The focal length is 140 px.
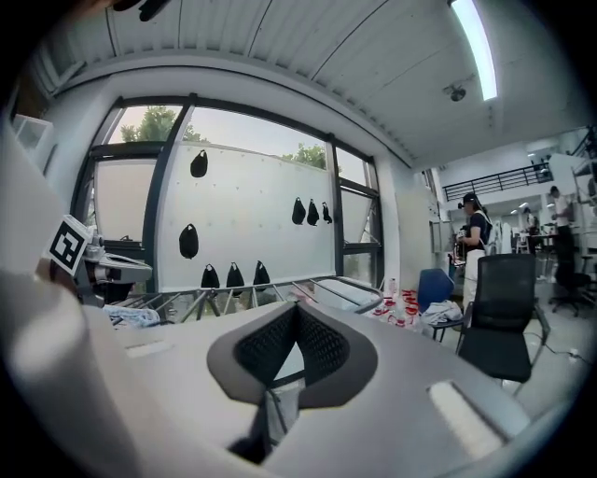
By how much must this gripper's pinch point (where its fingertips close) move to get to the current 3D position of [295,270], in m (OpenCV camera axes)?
(-0.023, 0.305, 1.209)

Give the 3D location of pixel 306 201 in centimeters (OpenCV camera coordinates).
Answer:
(8.4, -32.7, 143.9)

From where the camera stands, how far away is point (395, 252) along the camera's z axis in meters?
1.74

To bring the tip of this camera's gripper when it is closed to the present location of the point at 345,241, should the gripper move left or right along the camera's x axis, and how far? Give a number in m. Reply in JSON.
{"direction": "right", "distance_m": 0.591}

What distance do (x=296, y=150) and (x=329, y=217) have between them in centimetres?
85.5

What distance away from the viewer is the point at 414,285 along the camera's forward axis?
144.2 centimetres

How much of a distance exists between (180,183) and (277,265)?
3.542 ft

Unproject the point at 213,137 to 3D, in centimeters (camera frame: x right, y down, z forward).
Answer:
(-79.0, -88.2, 104.5)

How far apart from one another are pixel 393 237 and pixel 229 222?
6.747 ft

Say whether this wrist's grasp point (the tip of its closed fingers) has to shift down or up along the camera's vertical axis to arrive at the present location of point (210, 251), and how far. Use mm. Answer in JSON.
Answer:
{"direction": "down", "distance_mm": 94}

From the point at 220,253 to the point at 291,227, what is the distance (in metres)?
0.67

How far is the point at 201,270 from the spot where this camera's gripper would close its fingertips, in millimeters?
1138

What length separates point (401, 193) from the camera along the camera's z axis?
67.50 inches

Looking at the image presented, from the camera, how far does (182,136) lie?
0.89 meters

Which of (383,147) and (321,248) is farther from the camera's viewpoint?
(383,147)

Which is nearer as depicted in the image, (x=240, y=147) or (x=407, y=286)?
(x=240, y=147)

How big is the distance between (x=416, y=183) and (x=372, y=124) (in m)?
1.88

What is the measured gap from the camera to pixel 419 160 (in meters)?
2.28

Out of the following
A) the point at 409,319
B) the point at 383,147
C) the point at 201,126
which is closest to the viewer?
the point at 409,319

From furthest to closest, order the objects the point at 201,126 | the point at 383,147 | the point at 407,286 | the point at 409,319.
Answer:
1. the point at 383,147
2. the point at 407,286
3. the point at 201,126
4. the point at 409,319

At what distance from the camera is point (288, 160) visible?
4.539ft

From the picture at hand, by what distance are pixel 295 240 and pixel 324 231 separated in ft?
1.19

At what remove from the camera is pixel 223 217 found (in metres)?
1.06

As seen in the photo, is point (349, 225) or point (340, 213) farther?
point (349, 225)

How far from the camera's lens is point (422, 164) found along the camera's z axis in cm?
225.5

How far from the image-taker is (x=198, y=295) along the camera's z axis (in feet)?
1.85

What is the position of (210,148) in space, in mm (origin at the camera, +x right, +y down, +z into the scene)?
(-781, -744, 1025)
